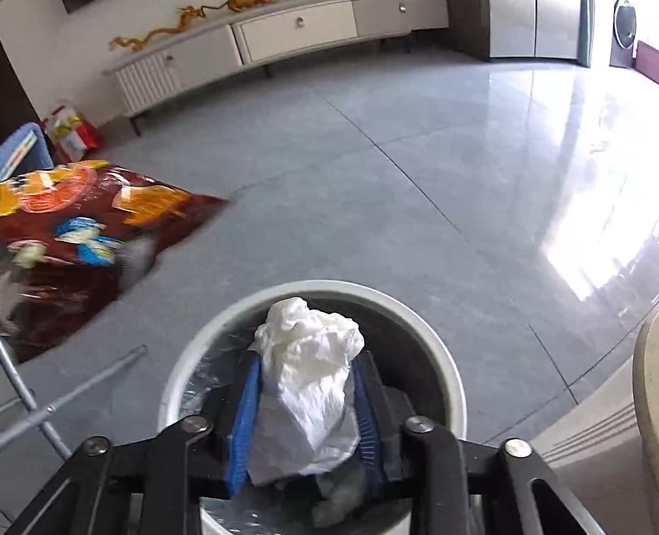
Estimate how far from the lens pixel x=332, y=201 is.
804mm
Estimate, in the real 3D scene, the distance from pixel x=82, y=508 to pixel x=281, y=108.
1384mm
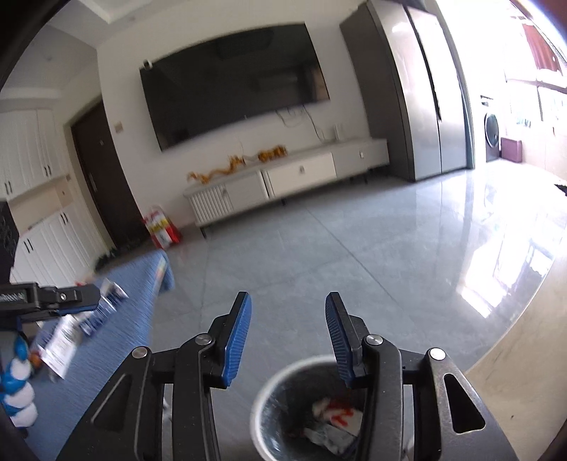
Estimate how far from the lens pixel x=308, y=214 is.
1602mm
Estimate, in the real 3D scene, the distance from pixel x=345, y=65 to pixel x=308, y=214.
1593mm
